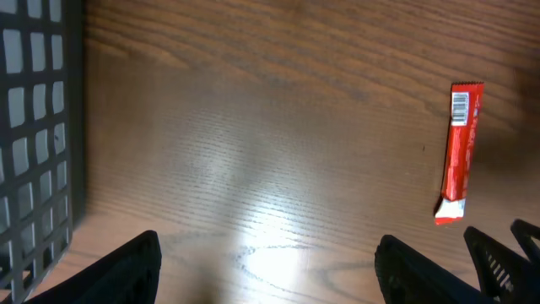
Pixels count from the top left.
what's the in-plane offset to the red stick packet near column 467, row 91 from the tool tip's line
(in cm) Digits only. Use signs: + is right and down. (19.5, -0.8)
How far must the end effector move forward until its tips are level with the red stick packet, in cm? Digits only. 19.9
